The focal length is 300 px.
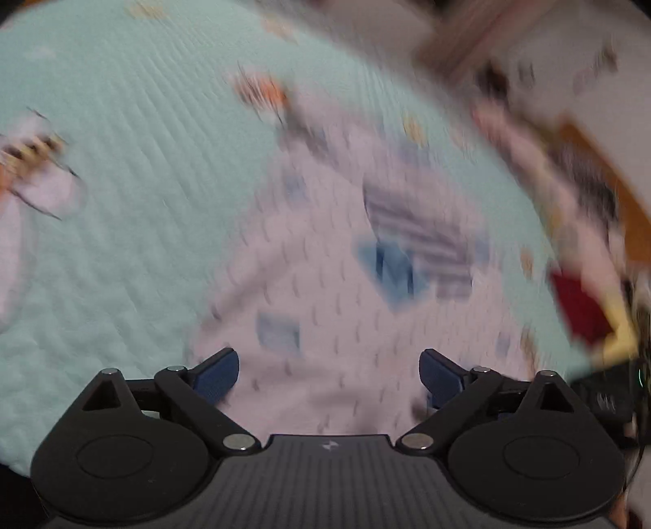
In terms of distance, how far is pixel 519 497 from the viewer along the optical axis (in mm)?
36

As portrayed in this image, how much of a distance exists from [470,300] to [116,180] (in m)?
0.323

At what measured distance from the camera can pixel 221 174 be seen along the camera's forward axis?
0.204 metres

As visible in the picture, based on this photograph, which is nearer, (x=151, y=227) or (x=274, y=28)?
(x=151, y=227)

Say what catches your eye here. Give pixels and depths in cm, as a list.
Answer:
- white garment (346,285): 21.2 cm
- mint quilted bedspread (143,204): 16.0 cm

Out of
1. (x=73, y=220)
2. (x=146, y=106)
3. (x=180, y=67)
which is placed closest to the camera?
(x=73, y=220)

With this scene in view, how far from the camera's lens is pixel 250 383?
0.484 feet

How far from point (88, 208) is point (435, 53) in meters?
2.631

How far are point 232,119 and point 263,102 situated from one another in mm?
59

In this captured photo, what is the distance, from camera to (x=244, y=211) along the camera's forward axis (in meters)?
0.199

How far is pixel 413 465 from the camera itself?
0.164 ft

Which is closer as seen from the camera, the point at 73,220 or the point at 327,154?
the point at 73,220

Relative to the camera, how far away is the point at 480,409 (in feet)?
0.232

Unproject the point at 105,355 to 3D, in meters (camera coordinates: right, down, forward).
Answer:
(-0.109, 0.036, 0.115)

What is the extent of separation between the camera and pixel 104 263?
133 millimetres

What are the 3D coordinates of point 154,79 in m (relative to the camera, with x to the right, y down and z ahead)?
(-0.178, -0.205, 0.219)

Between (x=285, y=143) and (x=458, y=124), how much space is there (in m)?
0.627

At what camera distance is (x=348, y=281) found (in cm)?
21.6
